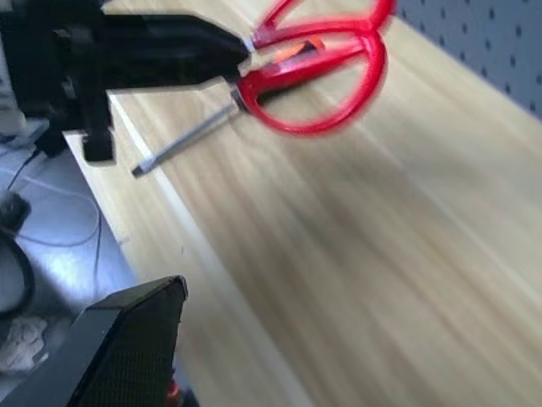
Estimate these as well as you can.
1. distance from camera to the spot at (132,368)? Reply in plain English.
The range from the camera to the spot at (132,368) is 3.1 inches.
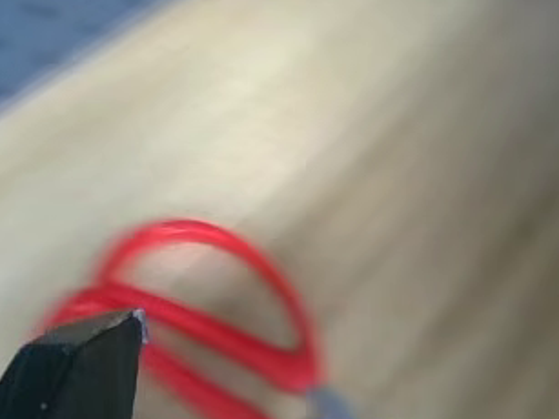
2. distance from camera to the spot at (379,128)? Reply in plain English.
The range from the camera to the spot at (379,128) is 11.6 inches.
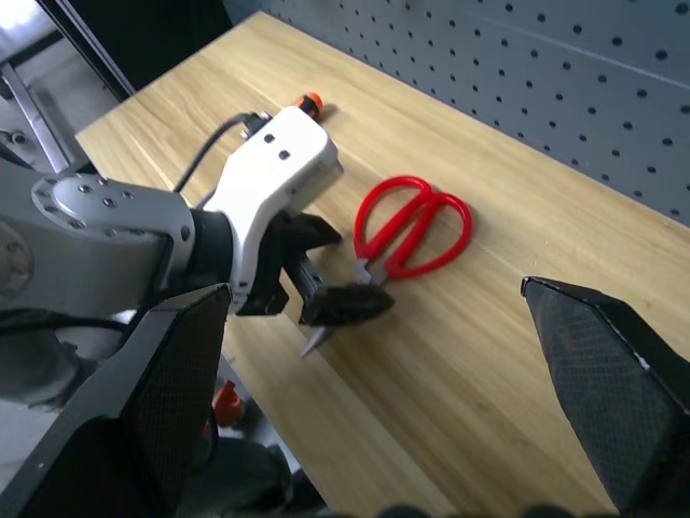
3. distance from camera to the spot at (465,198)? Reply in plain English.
The range from the camera to the spot at (465,198) is 13.2 inches.
